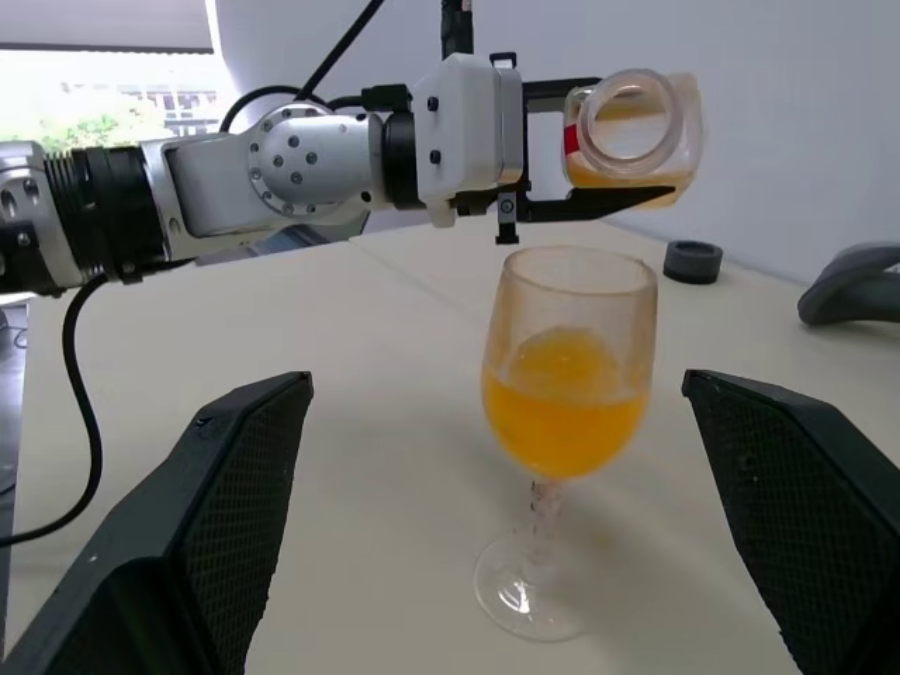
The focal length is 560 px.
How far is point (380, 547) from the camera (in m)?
0.291
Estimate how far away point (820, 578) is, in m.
0.067
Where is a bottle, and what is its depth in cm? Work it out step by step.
Pixel: (633, 134)
Endpoints: (564, 138), (702, 138)
Apparent span = 702 - 564 = 138 px
True span: about 5.3 cm
Distance = focal length * true span / apparent span = 560 * 5.3 / 138 = 21.5 cm
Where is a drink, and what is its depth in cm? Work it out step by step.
Pixel: (564, 408)
Endpoints: (515, 351), (609, 458)
Apparent span = sqrt((609 - 515)^2 + (458 - 351)^2) = 142 px
True span: about 5.6 cm
Distance = focal length * true span / apparent span = 560 * 5.6 / 142 = 22.1 cm
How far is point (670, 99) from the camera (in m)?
0.206
